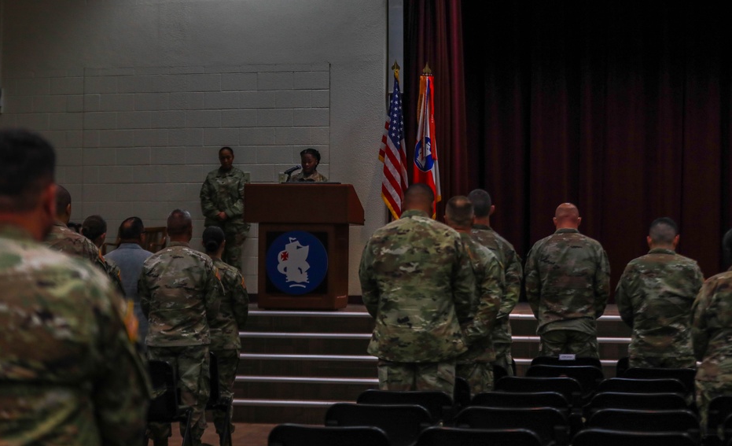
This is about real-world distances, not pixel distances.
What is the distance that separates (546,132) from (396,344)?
6.59 metres

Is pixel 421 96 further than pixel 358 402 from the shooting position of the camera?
Yes

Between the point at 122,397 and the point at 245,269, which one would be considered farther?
the point at 245,269

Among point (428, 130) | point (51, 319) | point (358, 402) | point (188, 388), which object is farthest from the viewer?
point (428, 130)

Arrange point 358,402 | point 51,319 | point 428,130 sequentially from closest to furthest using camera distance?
point 51,319 < point 358,402 < point 428,130

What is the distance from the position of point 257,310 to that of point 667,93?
5489mm

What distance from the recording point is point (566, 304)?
6.21 m

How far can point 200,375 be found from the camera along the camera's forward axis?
554 cm

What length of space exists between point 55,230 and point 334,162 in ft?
18.9

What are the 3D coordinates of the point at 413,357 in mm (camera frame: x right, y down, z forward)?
(248, 696, 4596)

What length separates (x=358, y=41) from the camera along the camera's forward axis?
10.3 m

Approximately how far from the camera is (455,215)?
5322 mm

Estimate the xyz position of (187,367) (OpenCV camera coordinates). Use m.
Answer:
(-1.10, 0.89, 5.48)

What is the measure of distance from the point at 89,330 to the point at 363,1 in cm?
909

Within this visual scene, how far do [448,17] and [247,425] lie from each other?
5283 millimetres

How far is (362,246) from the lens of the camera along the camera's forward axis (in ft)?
33.2

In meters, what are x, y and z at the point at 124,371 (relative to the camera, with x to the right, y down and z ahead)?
(-0.46, 0.28, 1.70)

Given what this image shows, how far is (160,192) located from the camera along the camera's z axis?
10.6 metres

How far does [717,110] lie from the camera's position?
10.3 meters

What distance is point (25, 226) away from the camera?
5.52 feet

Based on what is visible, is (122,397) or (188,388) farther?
(188,388)

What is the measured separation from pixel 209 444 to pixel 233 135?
193 inches

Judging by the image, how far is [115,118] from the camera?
10745 mm
